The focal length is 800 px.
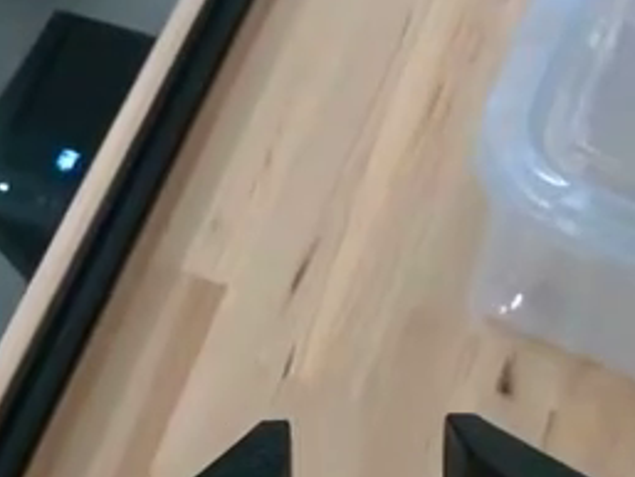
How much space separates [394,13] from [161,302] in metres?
0.221

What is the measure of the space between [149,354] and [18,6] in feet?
4.181

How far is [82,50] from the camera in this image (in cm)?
83.4

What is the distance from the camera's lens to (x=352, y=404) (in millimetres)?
390

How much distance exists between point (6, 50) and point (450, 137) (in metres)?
1.206

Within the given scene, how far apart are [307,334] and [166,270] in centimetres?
8.2

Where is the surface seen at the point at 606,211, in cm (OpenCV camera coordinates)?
(10.1, -0.9, 28.6)

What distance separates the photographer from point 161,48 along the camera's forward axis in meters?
0.474

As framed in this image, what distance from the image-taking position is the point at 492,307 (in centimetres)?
41.2

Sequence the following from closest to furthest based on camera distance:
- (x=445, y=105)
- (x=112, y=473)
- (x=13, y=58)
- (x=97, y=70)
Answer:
(x=112, y=473) < (x=445, y=105) < (x=97, y=70) < (x=13, y=58)

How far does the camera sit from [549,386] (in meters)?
0.394

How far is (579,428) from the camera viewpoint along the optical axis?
1.266ft

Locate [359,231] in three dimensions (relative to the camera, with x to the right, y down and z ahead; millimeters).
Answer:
(22, -3, 428)

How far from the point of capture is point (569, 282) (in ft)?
1.368

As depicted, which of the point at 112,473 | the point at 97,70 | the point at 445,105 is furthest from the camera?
the point at 97,70

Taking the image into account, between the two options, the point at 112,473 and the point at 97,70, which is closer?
the point at 112,473

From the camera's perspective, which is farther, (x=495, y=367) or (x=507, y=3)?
(x=507, y=3)

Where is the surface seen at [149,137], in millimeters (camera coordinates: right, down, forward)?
(-92, -55, 442)

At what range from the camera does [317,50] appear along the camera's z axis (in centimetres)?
47.6

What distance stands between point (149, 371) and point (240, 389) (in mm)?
47

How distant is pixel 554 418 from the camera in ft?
1.273

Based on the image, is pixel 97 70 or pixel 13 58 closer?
pixel 97 70

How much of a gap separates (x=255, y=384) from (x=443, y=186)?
0.148 m
